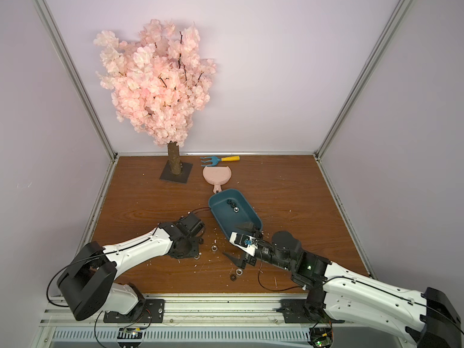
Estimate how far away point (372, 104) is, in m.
0.969
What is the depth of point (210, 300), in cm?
78.3
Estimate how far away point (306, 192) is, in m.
1.066
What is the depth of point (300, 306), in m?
0.753
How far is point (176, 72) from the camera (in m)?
0.683
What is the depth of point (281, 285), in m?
0.806
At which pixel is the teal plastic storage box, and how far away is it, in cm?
(227, 207), 101.3 cm
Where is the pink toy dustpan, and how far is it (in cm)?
(218, 176), 112.8 cm
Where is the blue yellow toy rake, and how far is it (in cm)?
(214, 160), 120.4 cm
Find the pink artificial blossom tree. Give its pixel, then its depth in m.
(157, 76), 0.655 m
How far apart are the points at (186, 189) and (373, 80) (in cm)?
92.4
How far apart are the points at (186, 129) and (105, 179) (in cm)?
59.6
